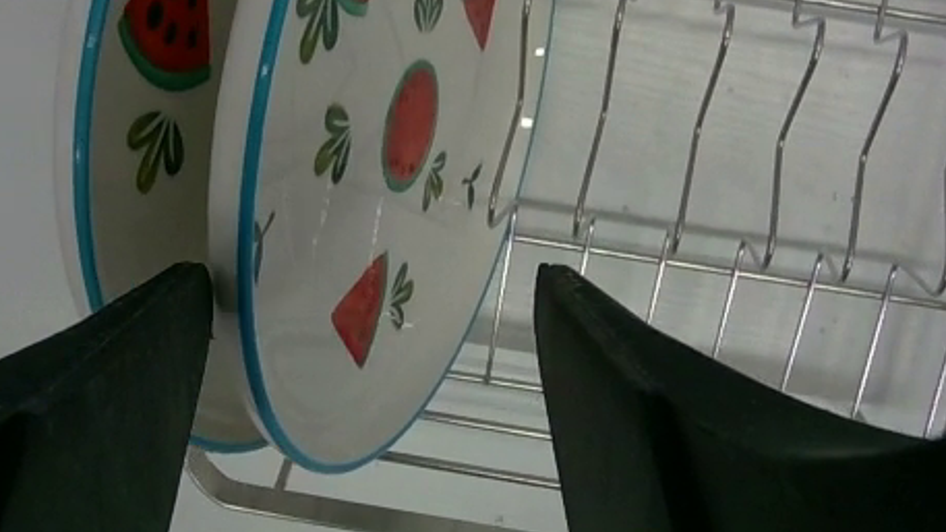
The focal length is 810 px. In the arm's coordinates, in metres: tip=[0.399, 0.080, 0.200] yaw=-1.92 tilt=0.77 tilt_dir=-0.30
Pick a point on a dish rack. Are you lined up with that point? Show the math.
Dish rack: pixel (771, 160)
Spot straight below the gripper: (395, 212)
Gap right in the picture ≈ 0.148 m
Gap up in the picture ≈ 0.006 m
Picture right, in the arm's axes = (cos(yaw), sin(yaw)) = (cos(-1.92), sin(-1.92)) = (-0.342, -0.940)
Picture up, in the arm's axes = (-sin(yaw), cos(yaw)) = (0.940, -0.342)
Move = gap right × picture right + gap up × picture up = 0.148 × (-0.342, -0.940) + 0.006 × (0.940, -0.342) = (-0.045, -0.141) m
Target = tip + move = (0.399, 0.080) + (-0.045, -0.141) = (0.354, -0.061) m
Distance to move = √((-0.045)² + (-0.141)²) = 0.148 m
Lined up (within 0.02 m)? 0.148 ≥ 0.02, so no
